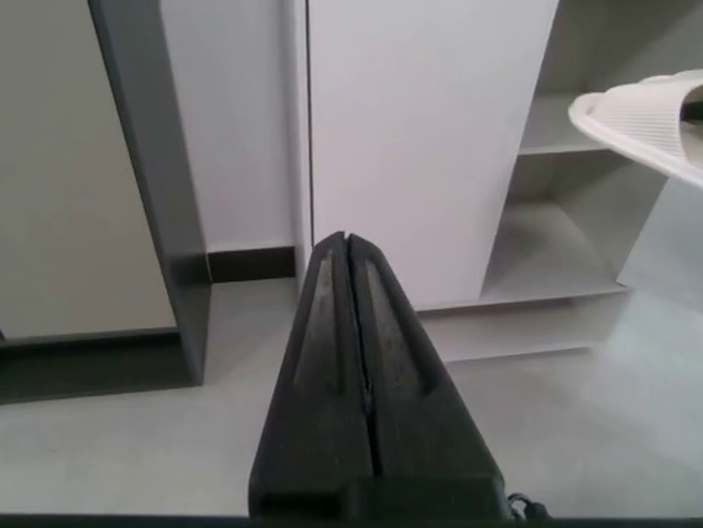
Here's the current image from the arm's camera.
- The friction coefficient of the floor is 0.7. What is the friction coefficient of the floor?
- 0.7
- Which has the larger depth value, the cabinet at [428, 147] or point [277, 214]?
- Point [277, 214]
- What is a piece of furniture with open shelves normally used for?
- Storing or displaying things
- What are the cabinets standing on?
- The floor
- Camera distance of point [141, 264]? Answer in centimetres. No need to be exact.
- 65 centimetres
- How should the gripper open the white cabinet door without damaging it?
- Pull its edge slowly and gently
